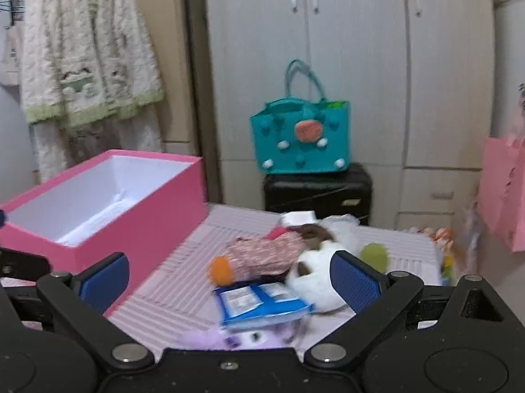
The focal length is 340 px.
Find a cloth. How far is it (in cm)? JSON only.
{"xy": [89, 66], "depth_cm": 104.5}
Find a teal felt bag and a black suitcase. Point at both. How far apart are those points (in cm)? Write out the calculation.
Teal felt bag: pixel (300, 135), depth ≈ 100.2 cm
Black suitcase: pixel (342, 192), depth ≈ 100.8 cm
Offset across the image ≈ 22.1 cm
Depth offset = 100.8 - 100.2 = 0.6 cm
Straight-line distance = sqrt(offset across the image^2 + depth offset^2) = sqrt(22.1^2 + 0.6^2) = 22.1 cm
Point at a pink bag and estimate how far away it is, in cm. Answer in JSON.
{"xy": [513, 164], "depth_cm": 66.7}
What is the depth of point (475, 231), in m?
0.97
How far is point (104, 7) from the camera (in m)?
1.08
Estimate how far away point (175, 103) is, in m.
1.41
